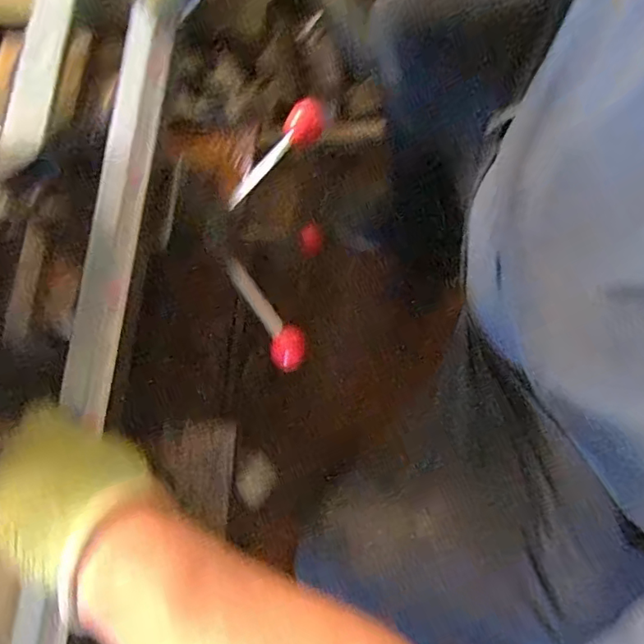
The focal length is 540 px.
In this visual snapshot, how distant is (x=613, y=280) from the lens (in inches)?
11.65

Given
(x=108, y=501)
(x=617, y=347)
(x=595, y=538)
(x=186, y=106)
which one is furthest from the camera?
(x=186, y=106)

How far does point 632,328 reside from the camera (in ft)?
0.908

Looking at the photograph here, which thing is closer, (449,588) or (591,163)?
(591,163)

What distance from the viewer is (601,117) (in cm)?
31.9

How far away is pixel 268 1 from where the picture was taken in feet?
3.020

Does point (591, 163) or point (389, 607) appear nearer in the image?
point (591, 163)

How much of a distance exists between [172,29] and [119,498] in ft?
1.278

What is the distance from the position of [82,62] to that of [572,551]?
0.601 m

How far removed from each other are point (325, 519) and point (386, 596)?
2.95 inches

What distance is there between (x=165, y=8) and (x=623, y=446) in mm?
477

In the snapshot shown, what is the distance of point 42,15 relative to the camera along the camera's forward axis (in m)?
0.537

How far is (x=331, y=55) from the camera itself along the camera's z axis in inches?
39.95

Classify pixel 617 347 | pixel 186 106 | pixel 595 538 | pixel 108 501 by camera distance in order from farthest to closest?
pixel 186 106 > pixel 595 538 > pixel 108 501 > pixel 617 347

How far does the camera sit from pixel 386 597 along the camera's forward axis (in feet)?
1.375

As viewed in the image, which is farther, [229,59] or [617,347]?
[229,59]

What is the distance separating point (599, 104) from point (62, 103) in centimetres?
45.6

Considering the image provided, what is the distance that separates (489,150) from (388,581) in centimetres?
39.9

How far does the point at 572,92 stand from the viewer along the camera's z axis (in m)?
0.346

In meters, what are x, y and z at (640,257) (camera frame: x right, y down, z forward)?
(0.164, -0.033, 0.278)

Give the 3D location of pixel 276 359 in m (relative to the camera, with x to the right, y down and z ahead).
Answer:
(-0.044, 0.036, 0.521)

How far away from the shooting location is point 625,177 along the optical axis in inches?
11.60

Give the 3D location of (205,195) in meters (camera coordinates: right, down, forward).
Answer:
(-0.154, -0.168, 0.717)
